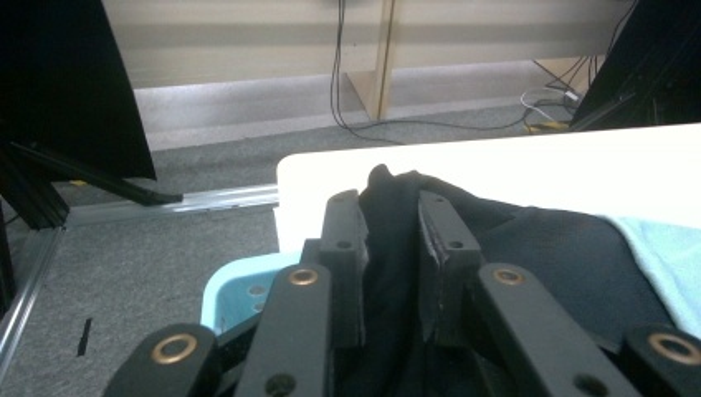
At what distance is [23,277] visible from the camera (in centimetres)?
97.8

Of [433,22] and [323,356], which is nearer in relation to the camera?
[323,356]

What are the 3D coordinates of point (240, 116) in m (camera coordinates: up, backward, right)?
(0.348, -1.530, -0.471)

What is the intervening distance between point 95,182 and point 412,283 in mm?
1213

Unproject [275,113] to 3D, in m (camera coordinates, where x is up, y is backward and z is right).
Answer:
(0.370, -1.564, -0.330)

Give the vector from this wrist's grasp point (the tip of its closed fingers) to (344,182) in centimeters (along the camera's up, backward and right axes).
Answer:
(2.4, -27.4, -1.6)

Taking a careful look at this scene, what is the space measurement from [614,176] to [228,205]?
1059mm

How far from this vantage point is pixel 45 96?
0.880m

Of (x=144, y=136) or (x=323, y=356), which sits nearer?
(x=323, y=356)

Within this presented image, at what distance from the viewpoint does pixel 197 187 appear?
1.237 metres

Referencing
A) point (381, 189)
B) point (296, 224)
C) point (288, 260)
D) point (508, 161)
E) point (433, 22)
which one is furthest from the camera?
point (433, 22)

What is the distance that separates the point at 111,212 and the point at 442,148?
1.133 metres

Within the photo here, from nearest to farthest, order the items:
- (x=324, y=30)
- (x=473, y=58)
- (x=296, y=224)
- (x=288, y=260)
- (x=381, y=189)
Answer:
(x=381, y=189) → (x=288, y=260) → (x=296, y=224) → (x=324, y=30) → (x=473, y=58)

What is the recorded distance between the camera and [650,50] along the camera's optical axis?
1.207 m

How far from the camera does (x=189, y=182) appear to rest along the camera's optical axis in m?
1.250

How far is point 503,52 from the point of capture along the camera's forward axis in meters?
1.545

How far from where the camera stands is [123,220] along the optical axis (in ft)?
3.699

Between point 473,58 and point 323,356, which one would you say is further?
point 473,58

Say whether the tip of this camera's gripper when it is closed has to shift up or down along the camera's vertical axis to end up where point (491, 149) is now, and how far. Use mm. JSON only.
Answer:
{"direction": "up", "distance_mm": 67}

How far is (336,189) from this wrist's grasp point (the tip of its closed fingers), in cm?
26.8

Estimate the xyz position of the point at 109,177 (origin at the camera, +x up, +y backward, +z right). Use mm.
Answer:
(60, -1059, -716)

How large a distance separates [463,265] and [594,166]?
0.444 m

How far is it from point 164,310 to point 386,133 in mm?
1045

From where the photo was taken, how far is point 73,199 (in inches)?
46.28

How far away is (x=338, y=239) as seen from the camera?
83 millimetres

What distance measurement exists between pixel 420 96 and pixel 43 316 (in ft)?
5.314

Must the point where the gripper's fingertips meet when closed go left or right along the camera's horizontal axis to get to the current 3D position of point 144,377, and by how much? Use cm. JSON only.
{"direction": "left", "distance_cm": 3.8}
